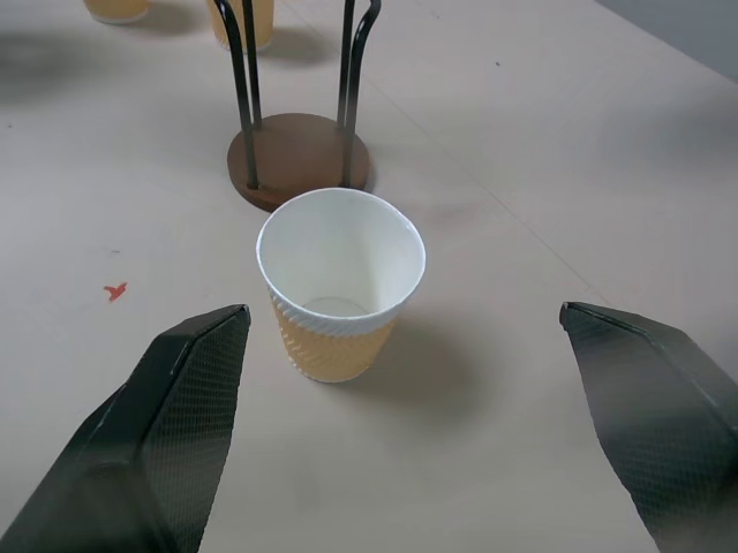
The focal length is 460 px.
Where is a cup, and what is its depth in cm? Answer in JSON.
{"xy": [341, 258], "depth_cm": 24.8}
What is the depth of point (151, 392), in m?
0.065
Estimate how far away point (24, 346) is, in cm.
23.9
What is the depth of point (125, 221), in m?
0.294
